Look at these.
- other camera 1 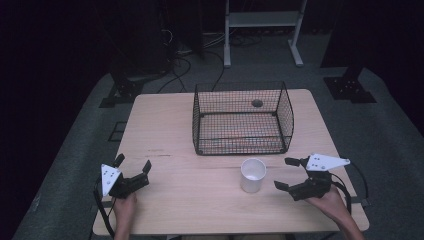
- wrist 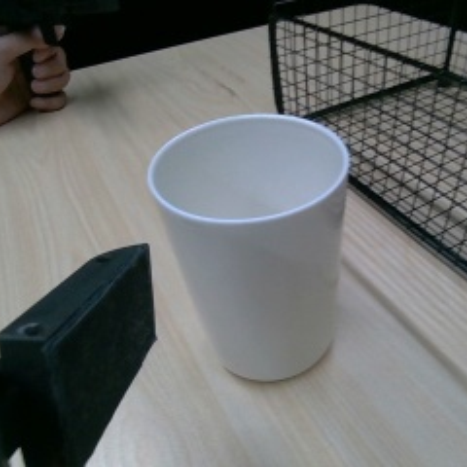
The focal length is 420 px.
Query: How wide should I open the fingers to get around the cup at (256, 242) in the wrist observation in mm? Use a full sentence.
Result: The width across the cup at (256, 242) in the wrist observation works out to 60 mm.
